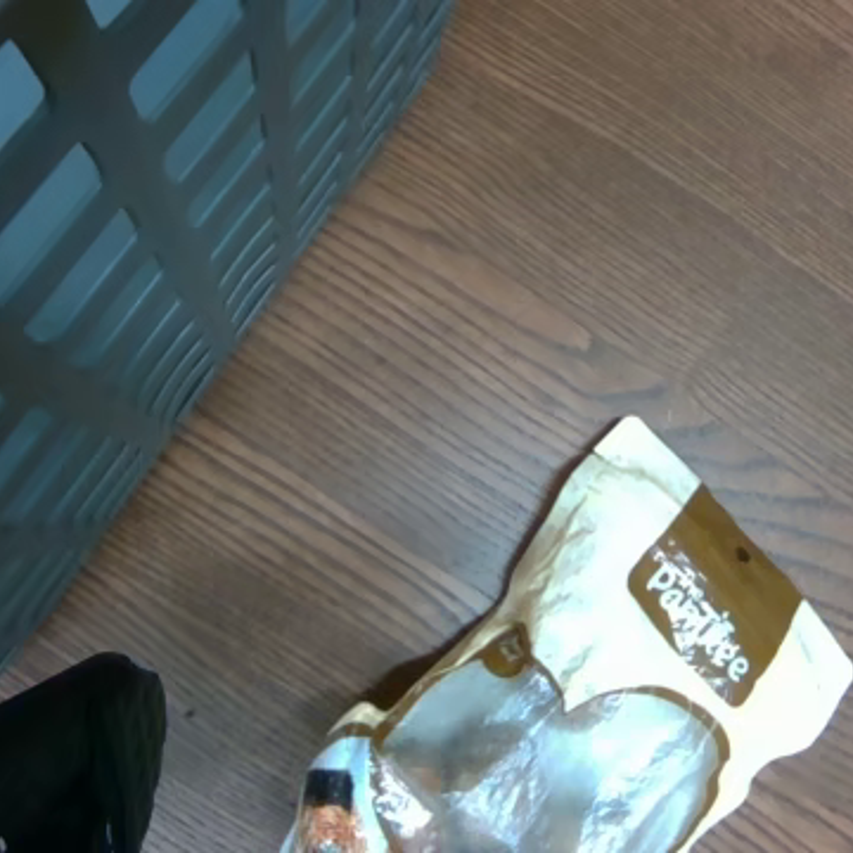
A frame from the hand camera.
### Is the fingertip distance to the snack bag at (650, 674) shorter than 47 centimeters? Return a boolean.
True

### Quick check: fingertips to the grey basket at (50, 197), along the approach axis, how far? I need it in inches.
The approach depth from the fingertips to the grey basket at (50, 197) is about 1.7 inches.

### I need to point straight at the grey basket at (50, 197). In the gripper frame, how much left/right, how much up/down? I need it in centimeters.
The in-plane displacement from the gripper axis to the grey basket at (50, 197) amounts to 6.7 centimeters left and 5.4 centimeters up.

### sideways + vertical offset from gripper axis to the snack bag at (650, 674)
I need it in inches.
To line the gripper up with the snack bag at (650, 674) in its own frame, it should move 2.0 inches right and 5.6 inches down.

